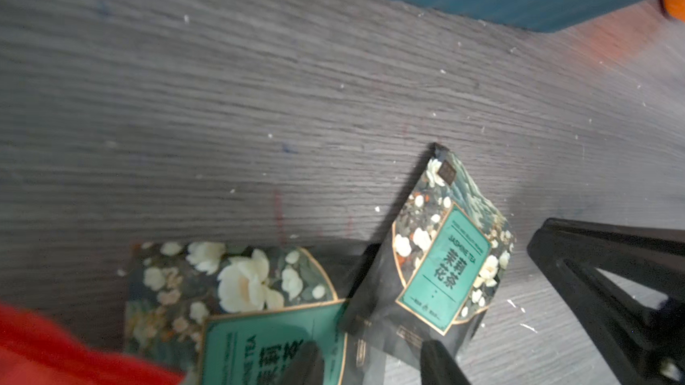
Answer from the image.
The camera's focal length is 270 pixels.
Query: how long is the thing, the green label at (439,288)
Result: The estimated length of the green label at (439,288) is 1.9in.
